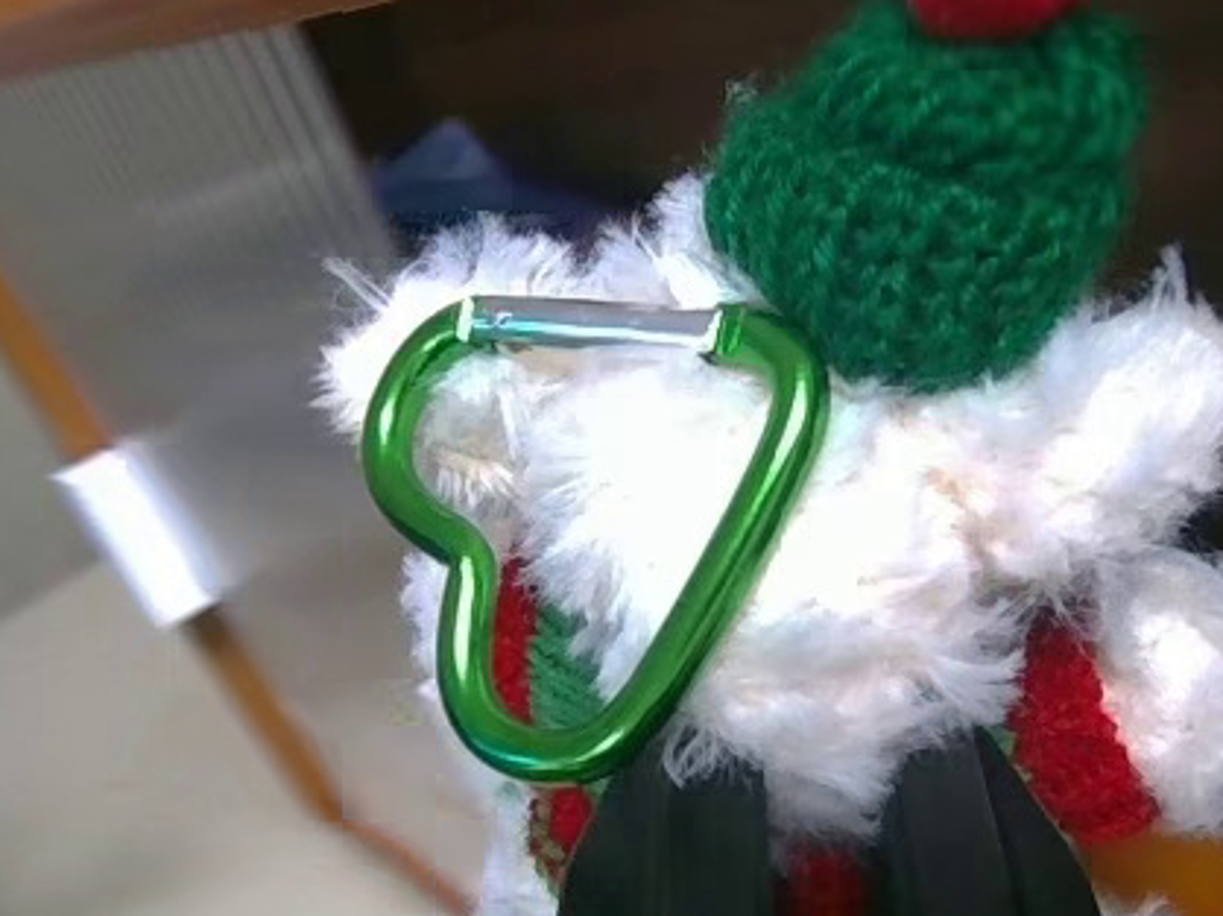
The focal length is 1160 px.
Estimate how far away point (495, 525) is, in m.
0.10
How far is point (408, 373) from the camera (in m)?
0.10
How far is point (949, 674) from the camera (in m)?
0.09
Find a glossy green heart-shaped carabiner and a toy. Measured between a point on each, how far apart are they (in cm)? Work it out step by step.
Glossy green heart-shaped carabiner: pixel (747, 338), depth ≈ 8.8 cm
Toy: pixel (981, 569), depth ≈ 8.8 cm
Offset across the image ≈ 2.5 cm
Depth offset = 8.8 − 8.8 = 0.0 cm
Distance = √(offset across the image² + depth offset²) = √(2.5² + 0.0²) = 2.5 cm
